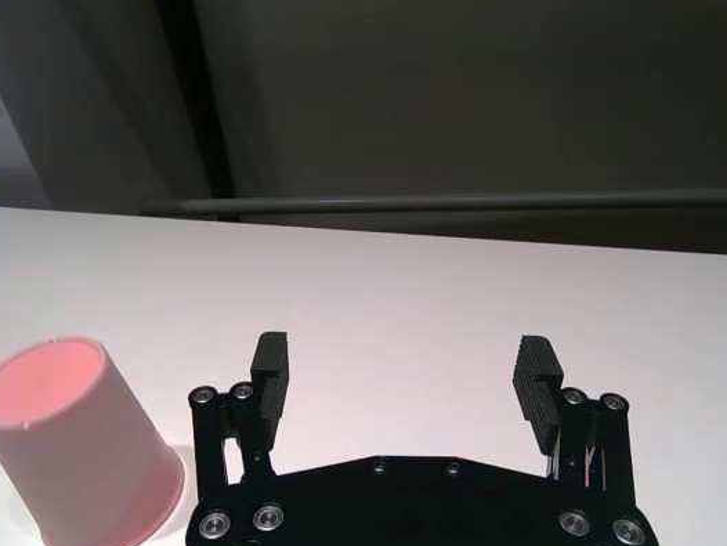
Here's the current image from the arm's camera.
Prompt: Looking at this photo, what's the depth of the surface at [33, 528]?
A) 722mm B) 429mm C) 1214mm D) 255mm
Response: D

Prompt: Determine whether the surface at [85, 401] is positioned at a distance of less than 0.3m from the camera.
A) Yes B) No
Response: A

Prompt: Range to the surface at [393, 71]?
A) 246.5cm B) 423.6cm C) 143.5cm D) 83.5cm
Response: D

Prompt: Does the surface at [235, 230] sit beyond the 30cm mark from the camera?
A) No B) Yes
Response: B

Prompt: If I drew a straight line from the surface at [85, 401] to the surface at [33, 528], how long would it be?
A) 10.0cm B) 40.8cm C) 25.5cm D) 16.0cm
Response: A

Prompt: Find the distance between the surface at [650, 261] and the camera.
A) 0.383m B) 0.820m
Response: A

